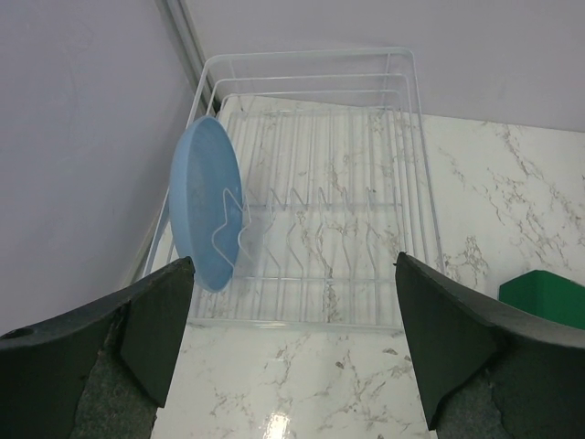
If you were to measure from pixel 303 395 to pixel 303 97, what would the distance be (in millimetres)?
474

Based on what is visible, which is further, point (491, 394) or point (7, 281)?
point (7, 281)

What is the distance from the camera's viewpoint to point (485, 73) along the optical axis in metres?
0.51

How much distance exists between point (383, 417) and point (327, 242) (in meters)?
0.22

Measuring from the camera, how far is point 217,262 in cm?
41.7

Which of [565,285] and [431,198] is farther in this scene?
[431,198]

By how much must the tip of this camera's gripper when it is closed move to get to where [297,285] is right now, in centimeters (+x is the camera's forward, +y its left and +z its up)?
(32.3, -0.1, -6.8)

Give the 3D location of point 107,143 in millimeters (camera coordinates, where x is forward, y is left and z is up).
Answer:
(466, 249, 101)

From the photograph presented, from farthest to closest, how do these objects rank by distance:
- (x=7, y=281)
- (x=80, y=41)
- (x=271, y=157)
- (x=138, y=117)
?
(x=271, y=157) → (x=138, y=117) → (x=80, y=41) → (x=7, y=281)

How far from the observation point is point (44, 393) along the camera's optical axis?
6.2 centimetres

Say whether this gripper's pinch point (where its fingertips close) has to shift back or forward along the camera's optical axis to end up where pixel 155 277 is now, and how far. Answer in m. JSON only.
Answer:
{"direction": "back", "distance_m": 0.033}

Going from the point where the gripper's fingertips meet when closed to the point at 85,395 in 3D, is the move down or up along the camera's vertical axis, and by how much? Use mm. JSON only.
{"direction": "down", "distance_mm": 18}

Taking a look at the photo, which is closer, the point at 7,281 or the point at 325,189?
the point at 7,281

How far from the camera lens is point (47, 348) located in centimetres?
6.3

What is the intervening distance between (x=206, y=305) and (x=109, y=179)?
21.4cm

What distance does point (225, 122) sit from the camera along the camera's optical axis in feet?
2.08

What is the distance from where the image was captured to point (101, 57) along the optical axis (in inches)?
16.98

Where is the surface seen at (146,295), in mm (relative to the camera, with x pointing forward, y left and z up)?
(103, 44, -22)

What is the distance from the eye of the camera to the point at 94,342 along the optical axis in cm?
7.7

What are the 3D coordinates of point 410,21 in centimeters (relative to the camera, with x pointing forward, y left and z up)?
(47.4, -15.1, 26.5)

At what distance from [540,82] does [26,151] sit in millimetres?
649

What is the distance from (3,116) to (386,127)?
1.643ft

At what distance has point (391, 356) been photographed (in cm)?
41.8

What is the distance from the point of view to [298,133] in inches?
23.79

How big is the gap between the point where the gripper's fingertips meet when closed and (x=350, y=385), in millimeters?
315

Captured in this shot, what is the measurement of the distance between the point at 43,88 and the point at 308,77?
36.8cm

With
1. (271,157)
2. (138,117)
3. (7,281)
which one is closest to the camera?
(7,281)
